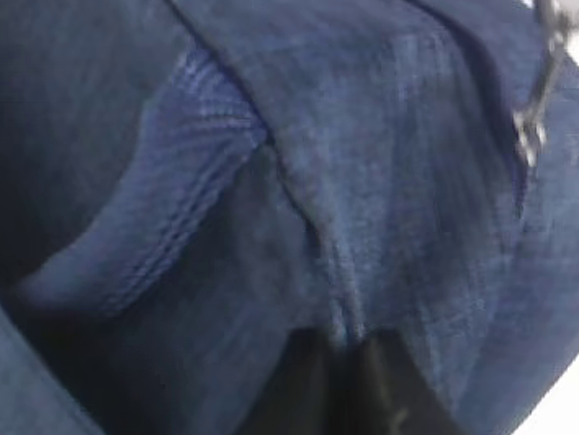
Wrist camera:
Prompt: Estimate the camera's range to point (x=352, y=360).
Options: 4.3 in | 6.4 in
Response: 4.3 in

Prompt: From this vantage point, how far off is point (x=282, y=388)?
Options: 7.4 in | 3.9 in
Response: 3.9 in

Prompt: Is point (x=345, y=380) farther from the camera than point (x=401, y=432), or is it the other way around?
Options: point (x=345, y=380) | point (x=401, y=432)
Response: point (x=345, y=380)

Prompt: Distance of point (x=296, y=388) from the lens?
Options: 2.4 in | 3.9 in
Response: 3.9 in

Prompt: Say how far point (x=409, y=396) is from point (x=401, y=432).
Response: 0.3 in.

Prompt: How far do you reckon point (x=352, y=360) is from point (x=296, y=388)?
Options: 0.9 in | 0.5 in | 1.5 in
Response: 0.5 in

Prompt: Tell me how far into the scene point (x=291, y=416) sits, measured from the camera.
Options: 1.9 in | 3.6 in
Response: 3.6 in

Prompt: Could you estimate how far point (x=409, y=396) is from the camera?
Options: 3.8 in | 6.8 in | 2.1 in
Response: 3.8 in

